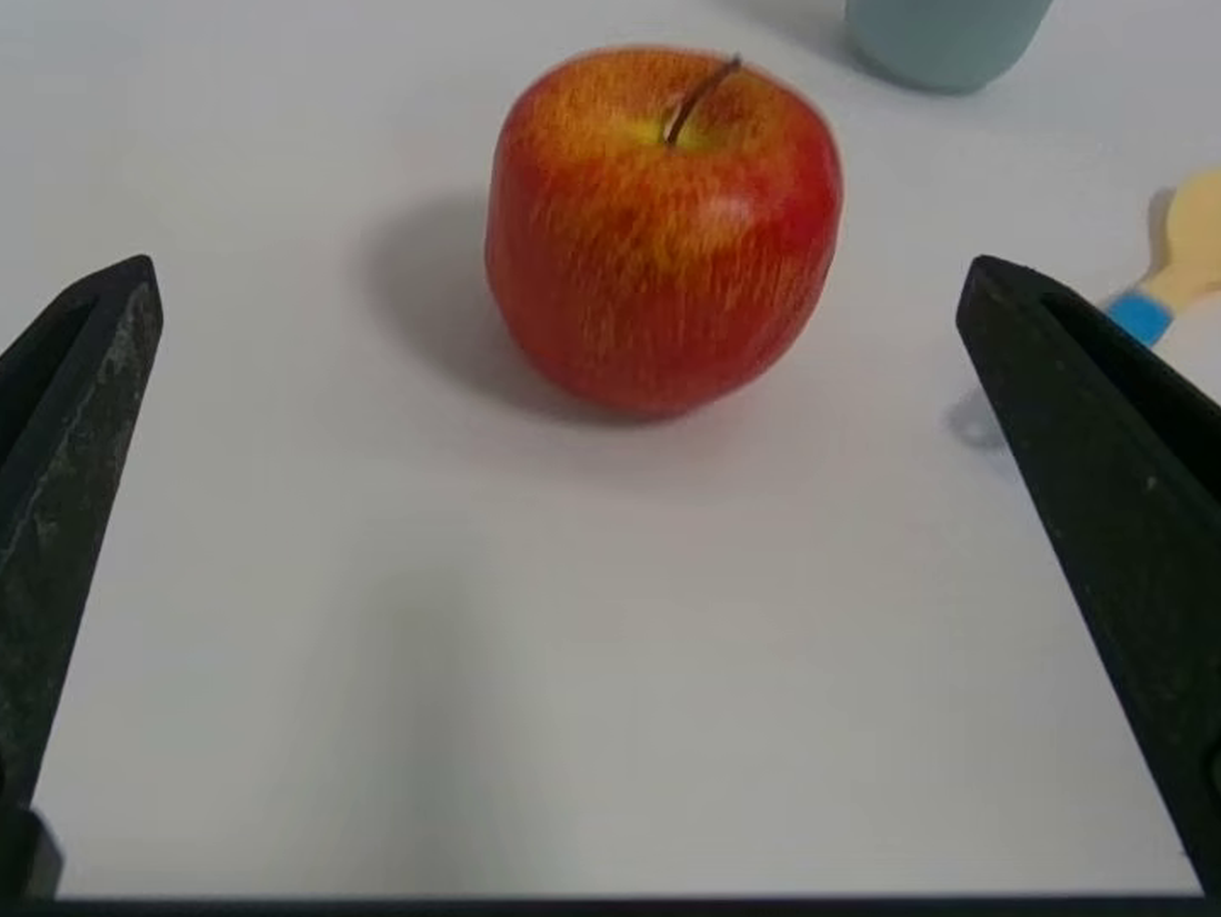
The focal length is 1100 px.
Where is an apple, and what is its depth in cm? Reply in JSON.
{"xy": [662, 223], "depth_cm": 21.1}
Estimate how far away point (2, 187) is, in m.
0.295
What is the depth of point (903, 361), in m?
0.283
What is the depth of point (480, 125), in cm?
34.5
